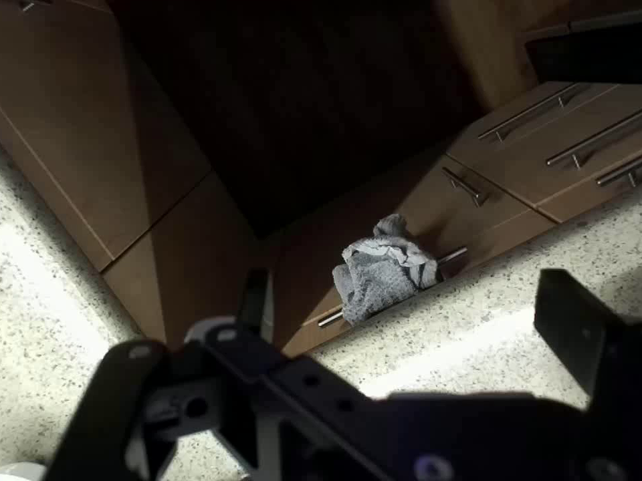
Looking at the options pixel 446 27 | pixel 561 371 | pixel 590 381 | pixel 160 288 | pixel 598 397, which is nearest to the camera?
pixel 598 397

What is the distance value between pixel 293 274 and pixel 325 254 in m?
0.07

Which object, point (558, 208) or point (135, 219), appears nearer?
point (558, 208)

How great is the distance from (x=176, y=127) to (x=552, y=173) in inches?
31.41

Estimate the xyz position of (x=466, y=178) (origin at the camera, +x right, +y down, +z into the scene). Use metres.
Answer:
(0.257, -0.110, 0.873)

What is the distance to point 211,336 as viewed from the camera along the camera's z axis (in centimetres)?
11.4

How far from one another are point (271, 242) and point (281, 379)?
3.840 ft

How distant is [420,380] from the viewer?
21.26 inches

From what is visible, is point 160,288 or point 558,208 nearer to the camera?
point 558,208

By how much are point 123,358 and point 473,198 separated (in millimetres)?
711

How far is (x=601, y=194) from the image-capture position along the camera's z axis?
559 millimetres

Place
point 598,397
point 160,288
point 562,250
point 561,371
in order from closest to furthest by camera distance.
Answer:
point 598,397 → point 562,250 → point 561,371 → point 160,288

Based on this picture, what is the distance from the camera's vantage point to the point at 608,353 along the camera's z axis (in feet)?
0.34

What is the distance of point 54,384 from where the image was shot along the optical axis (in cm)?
53.7

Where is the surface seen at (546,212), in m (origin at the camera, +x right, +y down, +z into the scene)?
(0.274, -0.035, 0.601)

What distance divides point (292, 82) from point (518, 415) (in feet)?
4.05

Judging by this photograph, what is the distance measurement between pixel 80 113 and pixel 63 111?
4.5 centimetres

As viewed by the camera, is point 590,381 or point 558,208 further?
point 558,208

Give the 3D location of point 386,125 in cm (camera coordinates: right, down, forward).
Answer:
(17.0, -29.9, 127.5)

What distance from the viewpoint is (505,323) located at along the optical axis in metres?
0.52

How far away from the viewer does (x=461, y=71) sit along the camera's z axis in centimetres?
123.8

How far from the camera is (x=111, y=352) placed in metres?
0.11

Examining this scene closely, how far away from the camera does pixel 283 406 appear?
88mm
